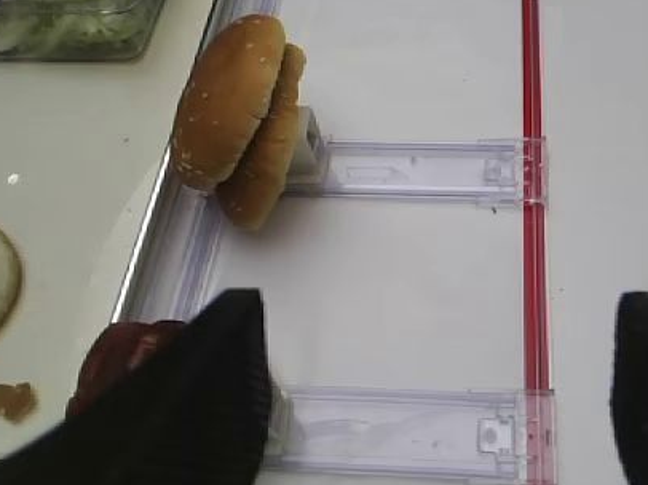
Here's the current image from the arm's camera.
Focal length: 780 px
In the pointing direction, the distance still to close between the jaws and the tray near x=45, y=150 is 25.7cm.
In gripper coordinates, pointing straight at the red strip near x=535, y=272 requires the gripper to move down.
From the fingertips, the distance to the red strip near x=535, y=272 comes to 21.8cm.
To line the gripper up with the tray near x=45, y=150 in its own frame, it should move 19.2cm left and 7.4cm down.
